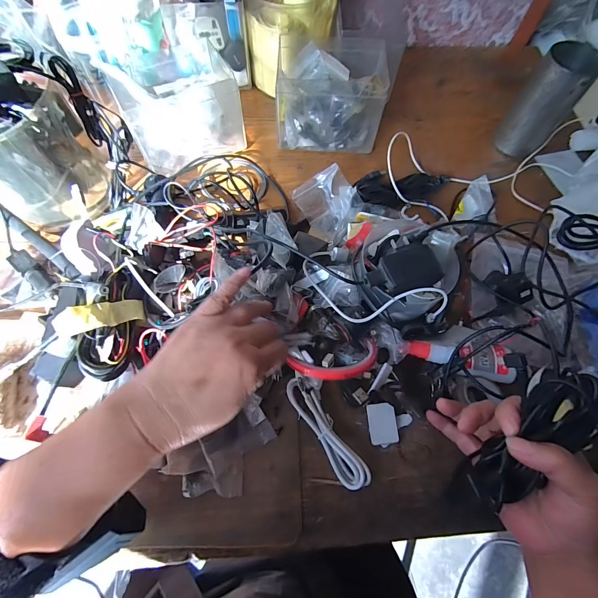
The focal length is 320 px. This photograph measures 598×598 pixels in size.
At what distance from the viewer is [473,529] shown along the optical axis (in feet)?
0.862

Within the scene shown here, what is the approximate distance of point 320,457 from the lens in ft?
0.961

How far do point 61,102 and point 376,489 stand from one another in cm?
49.5

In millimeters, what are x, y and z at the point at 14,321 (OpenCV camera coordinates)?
(-299, 24, 334)

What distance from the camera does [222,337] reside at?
0.226 m

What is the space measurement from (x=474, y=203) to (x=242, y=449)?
1.308 feet

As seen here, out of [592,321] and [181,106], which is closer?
[592,321]

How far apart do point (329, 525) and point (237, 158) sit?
1.433 ft

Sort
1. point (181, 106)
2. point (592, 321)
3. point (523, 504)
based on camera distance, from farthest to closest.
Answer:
point (181, 106), point (592, 321), point (523, 504)

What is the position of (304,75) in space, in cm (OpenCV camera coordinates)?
(0.7, -30.5, 44.3)

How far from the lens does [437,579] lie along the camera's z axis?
32.46 inches

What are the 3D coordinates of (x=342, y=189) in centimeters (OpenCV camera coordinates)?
(5.4, -13.5, 39.7)

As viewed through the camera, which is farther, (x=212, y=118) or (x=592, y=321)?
(x=212, y=118)

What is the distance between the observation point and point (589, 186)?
40.1 cm

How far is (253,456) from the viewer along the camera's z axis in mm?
288

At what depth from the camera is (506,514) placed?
245mm

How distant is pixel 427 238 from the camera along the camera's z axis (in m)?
0.335

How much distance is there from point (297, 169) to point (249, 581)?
1.751 feet

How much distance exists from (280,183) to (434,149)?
0.231 metres

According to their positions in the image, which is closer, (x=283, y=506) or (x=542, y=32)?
(x=283, y=506)

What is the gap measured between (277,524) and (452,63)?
2.378ft

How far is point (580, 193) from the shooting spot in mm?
407

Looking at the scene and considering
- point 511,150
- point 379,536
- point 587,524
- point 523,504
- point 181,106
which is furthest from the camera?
point 511,150
